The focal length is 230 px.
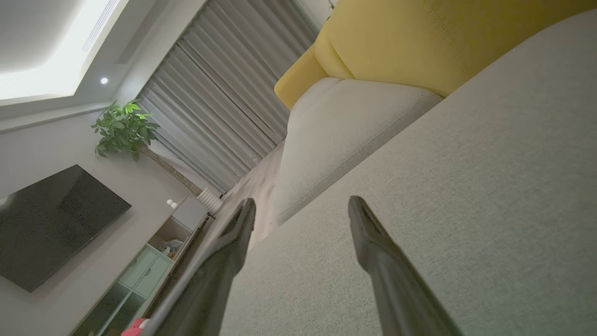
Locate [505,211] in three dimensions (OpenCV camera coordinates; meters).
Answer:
(0.167, 0.020, 0.182)

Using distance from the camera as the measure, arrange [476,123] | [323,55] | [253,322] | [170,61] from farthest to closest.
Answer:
[170,61] > [323,55] > [253,322] > [476,123]

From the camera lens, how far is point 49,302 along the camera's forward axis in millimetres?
1662

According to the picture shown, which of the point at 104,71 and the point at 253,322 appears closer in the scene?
the point at 253,322

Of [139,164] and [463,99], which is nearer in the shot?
[463,99]

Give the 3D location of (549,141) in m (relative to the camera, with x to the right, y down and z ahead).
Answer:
(0.222, -0.041, 0.194)

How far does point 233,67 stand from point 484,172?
374.5 centimetres

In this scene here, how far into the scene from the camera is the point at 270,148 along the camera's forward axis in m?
3.863

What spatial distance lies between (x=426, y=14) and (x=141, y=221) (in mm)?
3169

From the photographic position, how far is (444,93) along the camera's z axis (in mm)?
557

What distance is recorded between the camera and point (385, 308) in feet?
0.223

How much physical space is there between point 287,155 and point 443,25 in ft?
2.225

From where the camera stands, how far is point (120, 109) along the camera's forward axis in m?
2.877

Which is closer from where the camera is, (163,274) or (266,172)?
(163,274)

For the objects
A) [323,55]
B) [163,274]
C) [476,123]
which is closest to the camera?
[476,123]

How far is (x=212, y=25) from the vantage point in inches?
122.60

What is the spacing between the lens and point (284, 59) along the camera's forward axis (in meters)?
3.304

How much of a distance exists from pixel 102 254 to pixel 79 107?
2149mm

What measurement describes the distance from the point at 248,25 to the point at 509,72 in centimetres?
361.1

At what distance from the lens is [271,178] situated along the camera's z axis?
250.4cm

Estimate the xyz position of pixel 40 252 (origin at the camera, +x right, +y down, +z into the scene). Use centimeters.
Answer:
(-205.7, 52.1, 173.5)

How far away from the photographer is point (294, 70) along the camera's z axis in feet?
8.506

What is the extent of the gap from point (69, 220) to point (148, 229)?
761mm
